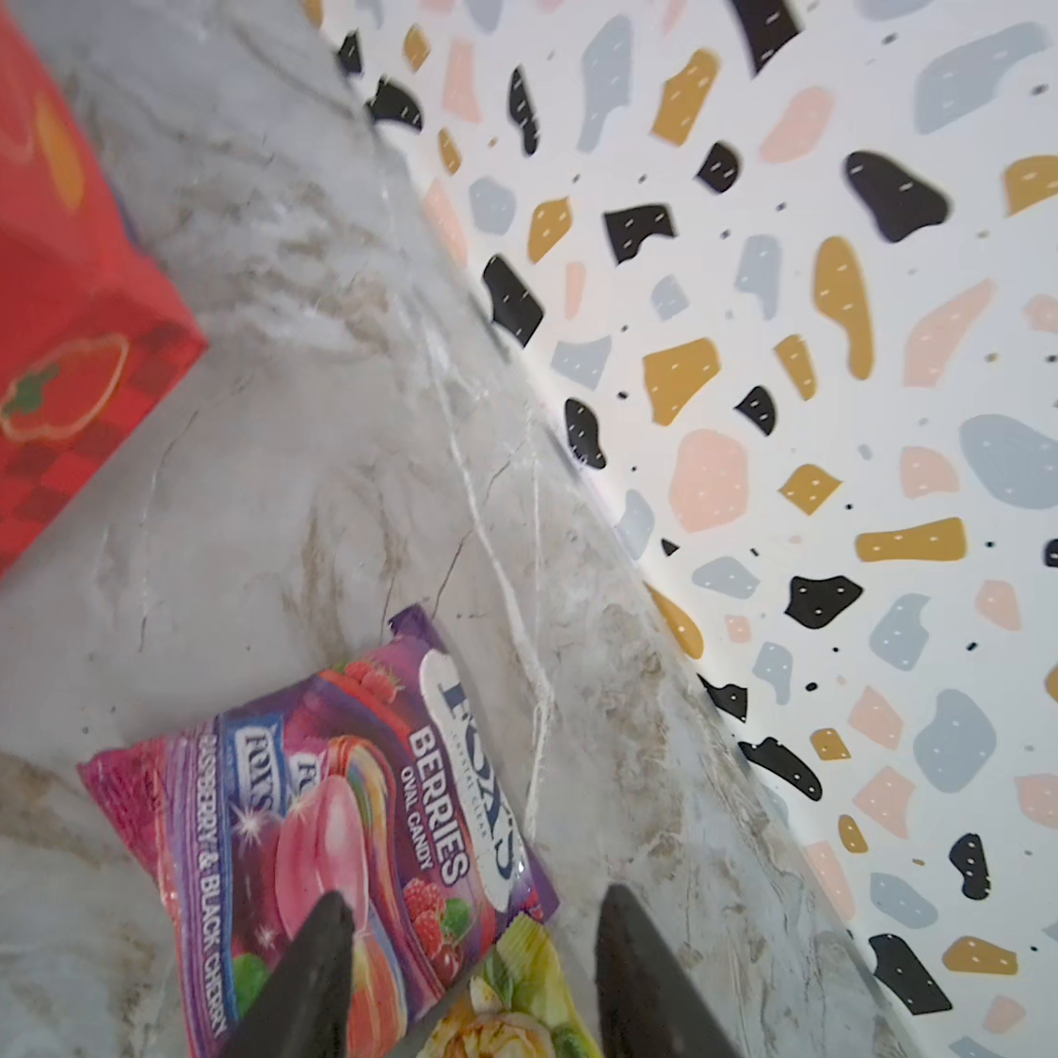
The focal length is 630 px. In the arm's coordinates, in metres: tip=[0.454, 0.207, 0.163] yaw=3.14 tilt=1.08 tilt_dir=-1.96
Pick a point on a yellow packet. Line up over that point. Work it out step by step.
Yellow packet: at (506, 1046)
Where the gripper would land: (228, 923)
Gap right in the picture: about 0.098 m
Gap up in the picture: about -0.036 m
Picture right, in the arm's axes = (cos(yaw), sin(yaw)) = (cos(3.14), sin(3.14)) = (-1.000, 0.002)
Picture up, in the arm's axes = (-sin(yaw), cos(yaw)) = (-0.002, -1.000)
Move = gap right * picture right + gap up * picture up = 0.098 * (-1.000, 0.002) + (-0.036) * (-0.002, -1.000) = (-0.098, 0.036) m
Target = tip + move = (0.454, 0.207) + (-0.098, 0.036) = (0.356, 0.243) m
Length of the move = sqrt((-0.098)^2 + 0.036^2) = 0.104 m
Already lined up (within 0.02 m)? 0.104 >= 0.02, so no
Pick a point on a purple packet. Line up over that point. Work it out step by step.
Purple packet: at (360, 831)
Where the gripper would land: (228, 923)
Gap right in the picture: about 0.039 m
Gap up in the picture: about 0.025 m
Picture right, in the arm's axes = (cos(yaw), sin(yaw)) = (cos(3.14), sin(3.14)) = (-1.000, 0.002)
Picture up, in the arm's axes = (-sin(yaw), cos(yaw)) = (-0.002, -1.000)
Move = gap right * picture right + gap up * picture up = 0.039 * (-1.000, 0.002) + 0.025 * (-0.002, -1.000) = (-0.039, -0.025) m
Target = tip + move = (0.454, 0.207) + (-0.039, -0.025) = (0.415, 0.182) m
Length of the move = sqrt((-0.039)^2 + (-0.025)^2) = 0.046 m
Already lined up (within 0.02 m)? 0.046 >= 0.02, so no
